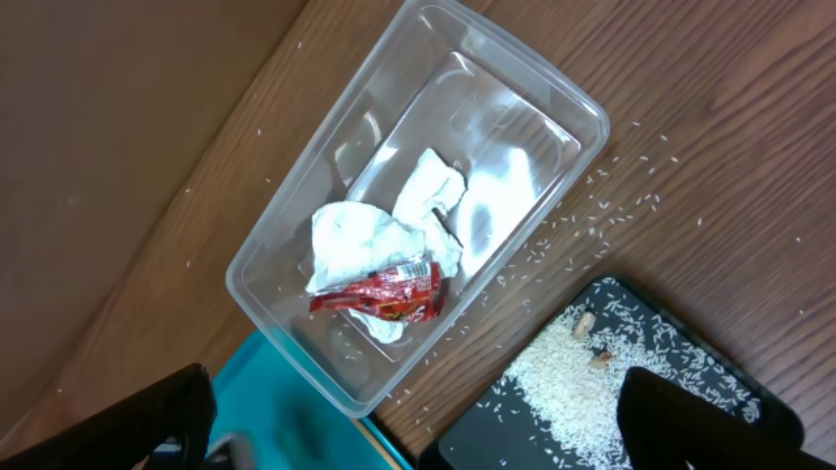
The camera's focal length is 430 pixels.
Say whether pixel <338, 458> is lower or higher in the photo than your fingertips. Lower.
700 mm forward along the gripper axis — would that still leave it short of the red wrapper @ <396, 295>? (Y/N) N.
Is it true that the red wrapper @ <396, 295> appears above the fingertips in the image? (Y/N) Y.
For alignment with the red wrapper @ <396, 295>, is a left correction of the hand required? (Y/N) Y.
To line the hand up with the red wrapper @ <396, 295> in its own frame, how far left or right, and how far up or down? 19 mm to the left; 156 mm down.
